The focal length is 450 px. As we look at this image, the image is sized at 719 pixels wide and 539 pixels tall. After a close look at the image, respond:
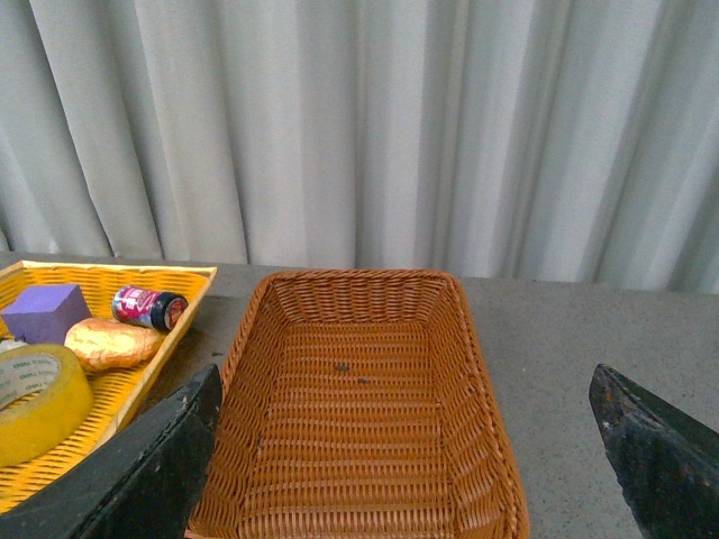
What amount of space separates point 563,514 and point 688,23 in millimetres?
567

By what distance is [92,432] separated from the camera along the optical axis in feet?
1.379

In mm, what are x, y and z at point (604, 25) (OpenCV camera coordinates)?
(288, -294, 521)

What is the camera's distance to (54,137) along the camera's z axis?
2.050ft

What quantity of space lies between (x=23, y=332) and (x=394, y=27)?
1.829ft

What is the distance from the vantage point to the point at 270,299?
534 millimetres

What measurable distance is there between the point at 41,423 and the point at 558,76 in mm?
693

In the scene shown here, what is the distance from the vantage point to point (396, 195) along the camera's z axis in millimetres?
646

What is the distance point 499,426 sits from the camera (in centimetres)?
35.2

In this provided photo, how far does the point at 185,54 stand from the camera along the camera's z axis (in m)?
0.542

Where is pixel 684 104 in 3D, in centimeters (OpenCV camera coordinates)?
(40.9, -21.4, 55.8)

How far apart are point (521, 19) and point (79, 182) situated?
0.648 meters

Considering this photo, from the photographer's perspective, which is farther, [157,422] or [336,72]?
[336,72]

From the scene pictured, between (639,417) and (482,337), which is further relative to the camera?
(482,337)

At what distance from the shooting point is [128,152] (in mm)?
639

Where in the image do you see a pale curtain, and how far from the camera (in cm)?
(360,135), 62.4 cm

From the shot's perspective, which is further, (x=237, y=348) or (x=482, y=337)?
(x=482, y=337)

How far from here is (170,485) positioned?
0.082 meters
